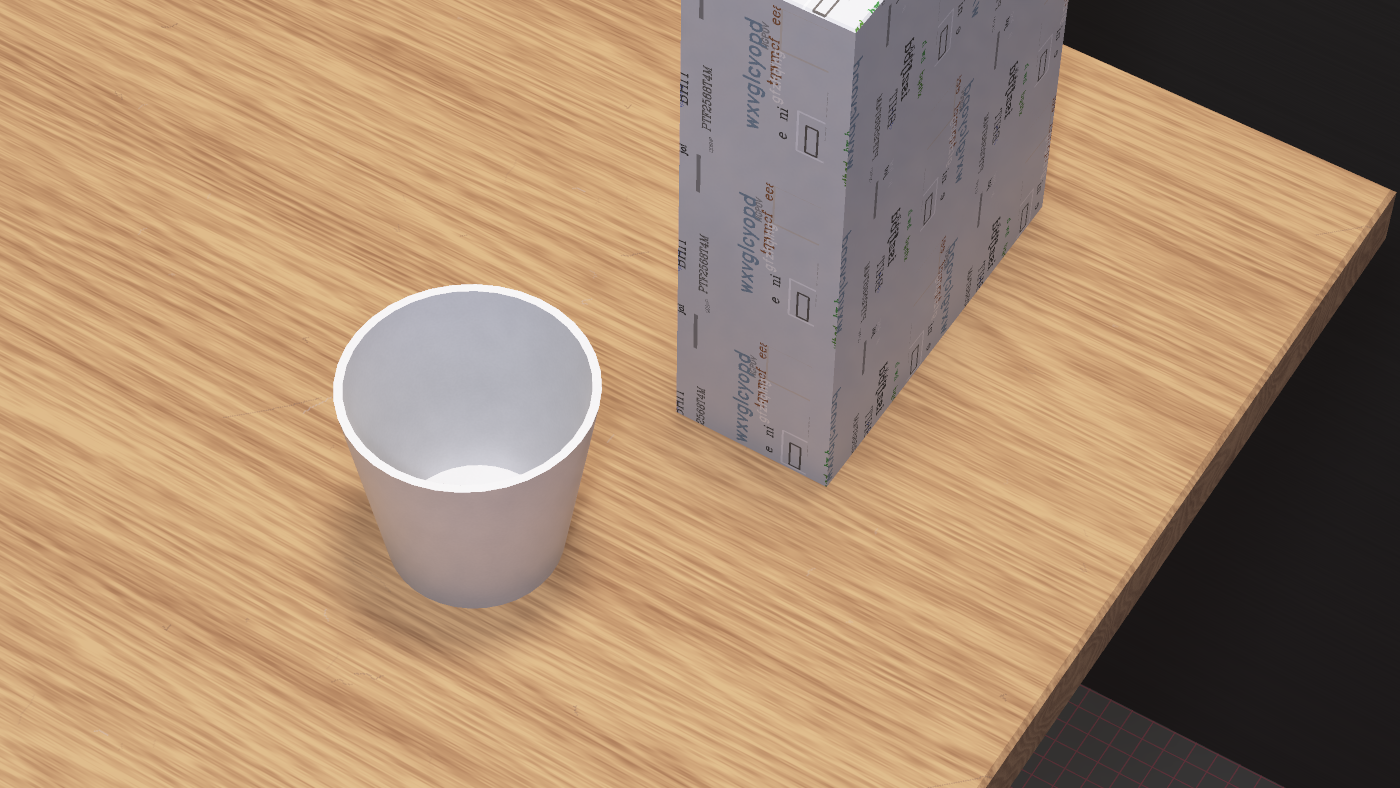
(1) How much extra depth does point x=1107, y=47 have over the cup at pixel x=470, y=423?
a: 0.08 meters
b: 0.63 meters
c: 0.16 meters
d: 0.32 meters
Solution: b
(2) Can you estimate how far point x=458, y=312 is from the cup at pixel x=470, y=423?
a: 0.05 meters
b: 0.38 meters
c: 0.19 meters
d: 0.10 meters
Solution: a
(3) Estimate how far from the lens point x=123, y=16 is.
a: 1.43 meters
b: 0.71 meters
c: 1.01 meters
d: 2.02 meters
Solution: a
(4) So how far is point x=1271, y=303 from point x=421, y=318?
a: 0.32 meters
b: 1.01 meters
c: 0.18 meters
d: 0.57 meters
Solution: a
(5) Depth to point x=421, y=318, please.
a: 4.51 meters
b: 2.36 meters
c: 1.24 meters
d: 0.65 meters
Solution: c
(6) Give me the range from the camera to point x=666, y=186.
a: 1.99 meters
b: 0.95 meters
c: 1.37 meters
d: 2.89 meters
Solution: c
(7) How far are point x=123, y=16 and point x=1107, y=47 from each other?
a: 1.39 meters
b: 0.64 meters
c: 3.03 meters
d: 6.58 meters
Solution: b
